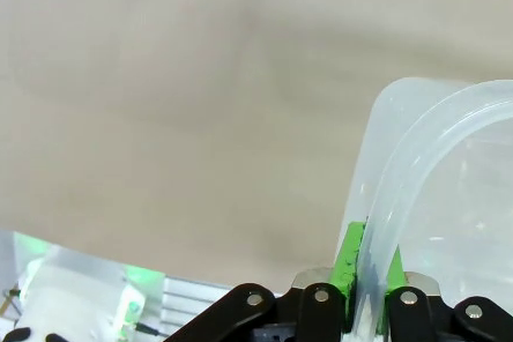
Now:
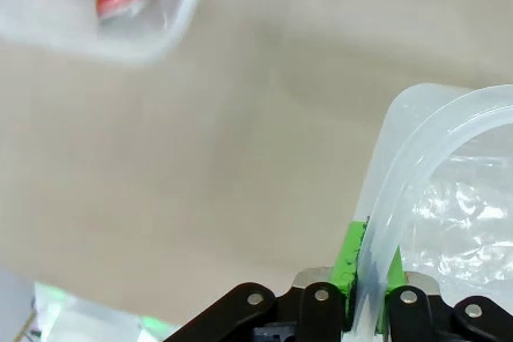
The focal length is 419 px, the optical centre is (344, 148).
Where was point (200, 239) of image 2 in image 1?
[186, 173]
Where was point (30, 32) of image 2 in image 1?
out of view
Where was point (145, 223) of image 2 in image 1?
[126, 157]
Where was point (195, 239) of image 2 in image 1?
[181, 173]
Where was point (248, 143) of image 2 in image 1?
[239, 65]
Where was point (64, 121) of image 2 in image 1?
[42, 49]
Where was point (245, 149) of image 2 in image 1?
[236, 71]
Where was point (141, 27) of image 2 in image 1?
out of view
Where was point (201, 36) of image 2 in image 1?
out of view
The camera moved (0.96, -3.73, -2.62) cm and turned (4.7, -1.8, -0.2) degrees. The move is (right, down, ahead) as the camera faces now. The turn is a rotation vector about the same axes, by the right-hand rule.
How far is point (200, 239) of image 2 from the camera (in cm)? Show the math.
In image 1: (186, 173)
Lens distortion: too large to triangulate
Depth: about 38.4 cm
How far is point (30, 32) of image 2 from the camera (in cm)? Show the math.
In image 1: out of view, so can't triangulate
Depth: about 30.1 cm
